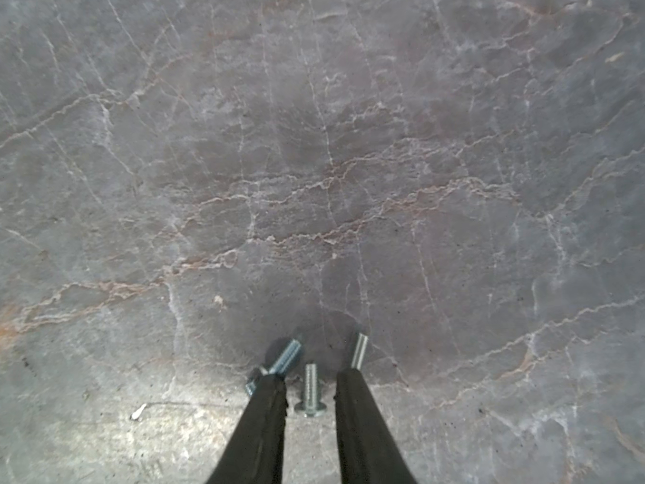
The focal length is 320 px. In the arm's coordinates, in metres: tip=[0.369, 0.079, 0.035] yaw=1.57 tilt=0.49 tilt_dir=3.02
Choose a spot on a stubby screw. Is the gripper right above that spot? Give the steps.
Stubby screw: at (284, 362)
Spot straight below the gripper: (308, 362)
Error right in the image ~ -0.008 m
Error up in the image ~ 0.000 m
Image right, in the arm's axes = (cos(yaw), sin(yaw)) = (cos(1.57), sin(1.57)) = (0.001, 1.000)
Image up, in the arm's axes = (-sin(yaw), cos(yaw)) = (-1.000, 0.001)
Move = error right * image right + error up * image up = -0.008 * (0.001, 1.000) + 0.000 * (-1.000, 0.001) = (0.000, -0.008) m
Goal = tip + move = (0.369, 0.079) + (0.000, -0.008) = (0.369, 0.071) m
Length of the move = sqrt(0.000**2 + (-0.008)**2) = 0.008 m
Lined up (within 0.02 m)? 0.008 < 0.02, so yes
